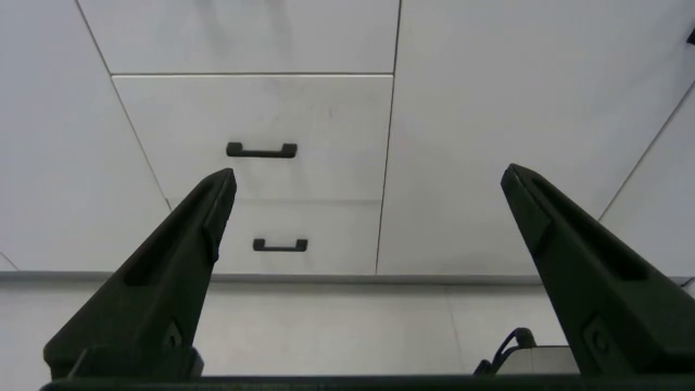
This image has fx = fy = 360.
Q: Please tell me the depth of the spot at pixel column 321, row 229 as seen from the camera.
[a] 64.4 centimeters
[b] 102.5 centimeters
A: [a] 64.4 centimeters
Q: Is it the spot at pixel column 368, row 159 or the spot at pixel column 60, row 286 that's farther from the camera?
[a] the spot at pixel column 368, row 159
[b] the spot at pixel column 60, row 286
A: [b] the spot at pixel column 60, row 286
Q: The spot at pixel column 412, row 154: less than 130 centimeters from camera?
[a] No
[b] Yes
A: [b] Yes
